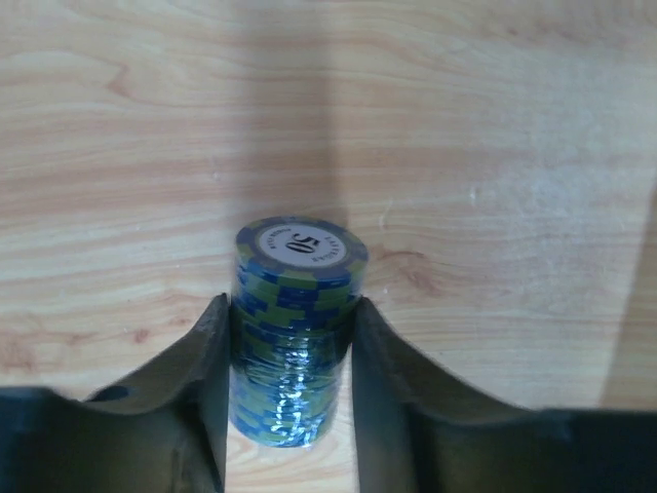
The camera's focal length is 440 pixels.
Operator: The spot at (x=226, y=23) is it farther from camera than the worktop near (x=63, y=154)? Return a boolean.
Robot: false
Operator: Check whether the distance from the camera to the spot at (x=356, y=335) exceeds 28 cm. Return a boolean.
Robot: false
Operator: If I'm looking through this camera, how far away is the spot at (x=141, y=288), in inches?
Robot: 6.7 in or so.
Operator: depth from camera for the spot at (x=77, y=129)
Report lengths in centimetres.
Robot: It's 14.3 cm away.
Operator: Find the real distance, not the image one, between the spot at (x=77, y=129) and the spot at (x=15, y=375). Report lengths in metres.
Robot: About 0.132 m apart.
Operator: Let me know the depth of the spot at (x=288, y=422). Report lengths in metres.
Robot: I'd estimate 0.137 m.
